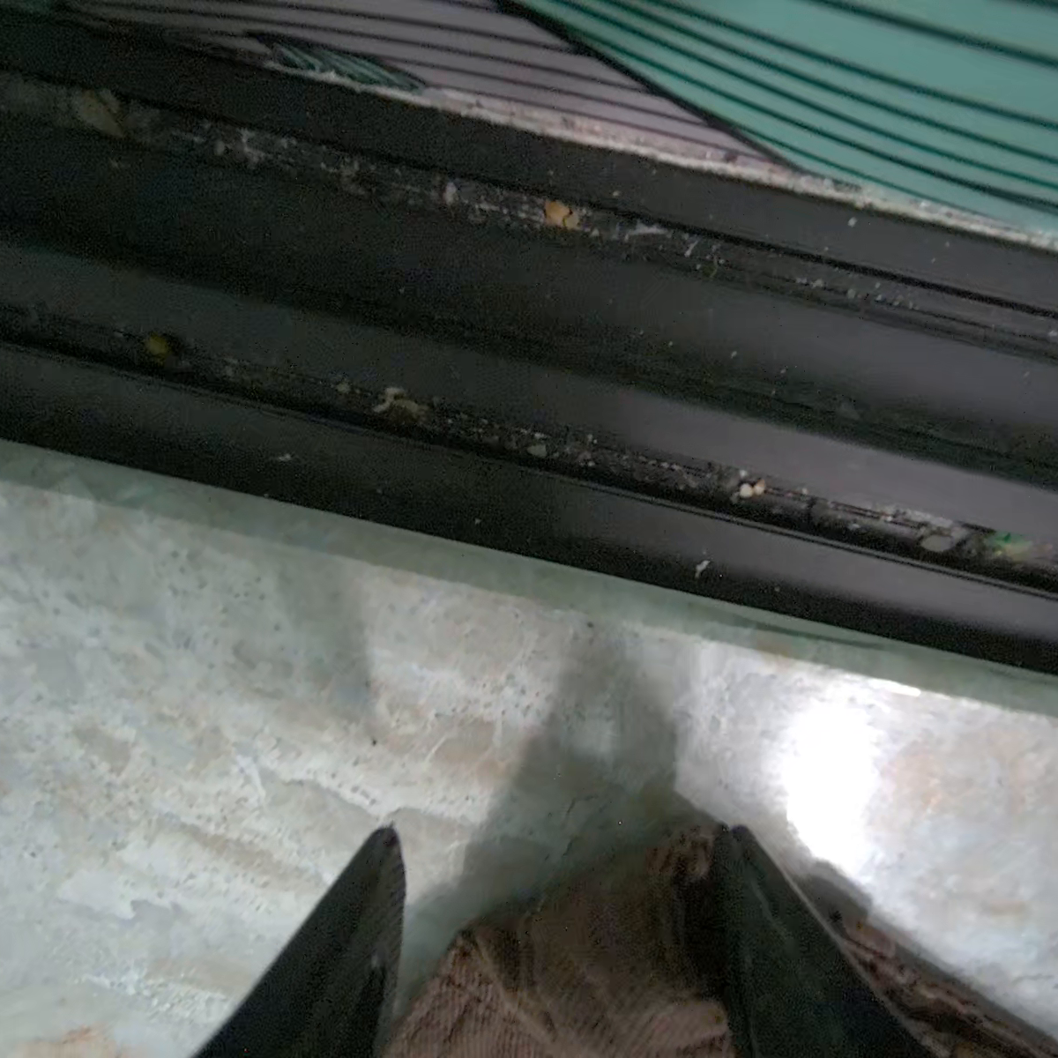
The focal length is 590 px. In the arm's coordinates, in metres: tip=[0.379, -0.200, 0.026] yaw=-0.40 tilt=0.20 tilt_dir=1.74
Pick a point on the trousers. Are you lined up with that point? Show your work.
Trousers: pixel (583, 971)
Where the gripper would land: (556, 779)
Error right in the image ≈ 0.006 m
Error up in the image ≈ -0.027 m
Image right, in the arm's axes = (cos(yaw), sin(yaw)) = (cos(-0.40), sin(-0.40)) = (0.921, -0.389)
Image up, in the arm's axes = (-sin(yaw), cos(yaw)) = (0.389, 0.921)
Move = error right × image right + error up × image up = 0.006 × (0.921, -0.389) + (-0.027) × (0.389, 0.921) = (-0.005, -0.027) m
Goal = tip + move = (0.379, -0.200) + (-0.005, -0.027) = (0.374, -0.227) m
Distance to move = √((-0.005)² + (-0.027)²) = 0.027 m
Lined up (within 0.02 m)? 0.027 ≥ 0.02, so no
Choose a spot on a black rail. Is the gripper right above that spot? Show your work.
Black rail: pixel (510, 413)
Where the gripper would land: (556, 779)
Error right in the image ≈ -0.010 m
Error up in the image ≈ 0.061 m
Image right, in the arm's axes = (cos(yaw), sin(yaw)) = (cos(-0.40), sin(-0.40)) = (0.921, -0.389)
Image up, in the arm's axes = (-sin(yaw), cos(yaw)) = (0.389, 0.921)
Move = error right × image right + error up × image up = -0.010 × (0.921, -0.389) + 0.061 × (0.389, 0.921) = (0.015, 0.060) m
Goal = tip + move = (0.379, -0.200) + (0.015, 0.060) = (0.394, -0.140) m
Distance to move = √(0.015² + 0.060²) = 0.062 m
Lined up (within 0.02 m)? 0.062 ≥ 0.02, so no
